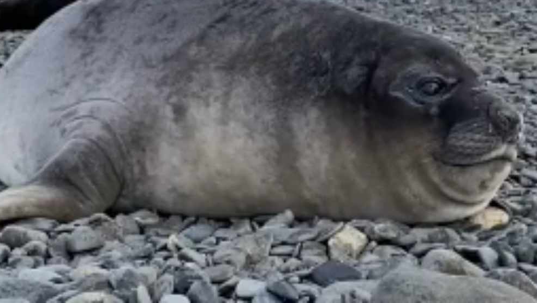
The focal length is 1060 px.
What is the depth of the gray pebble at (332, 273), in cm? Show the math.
Endpoints: (310, 278), (357, 269)
Actual span ≈ 10.5 cm
Span in the image = √((357 - 310)² + (278 - 269)²) = 48 px
Distance = focal length × actual span / span in the image = 1060 × 10.5 / 48 = 231.9 cm
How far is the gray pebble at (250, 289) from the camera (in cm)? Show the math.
Endpoints: (235, 287), (265, 287)
Actual span ≈ 6.4 cm
Span in the image = 265 - 235 = 30 px
Distance = focal length × actual span / span in the image = 1060 × 6.4 / 30 = 226.1 cm
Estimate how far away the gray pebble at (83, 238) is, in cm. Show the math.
Endpoints: (66, 239), (104, 239)
Actual span ≈ 9.7 cm
Span in the image = 104 - 66 = 38 px
Distance = focal length × actual span / span in the image = 1060 × 9.7 / 38 = 270.6 cm
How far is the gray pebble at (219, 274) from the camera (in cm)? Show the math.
Endpoints: (205, 274), (233, 267)
Actual span ≈ 6.5 cm
Span in the image = √((233 - 205)² + (274 - 267)²) = 29 px
Distance = focal length × actual span / span in the image = 1060 × 6.5 / 29 = 237.6 cm
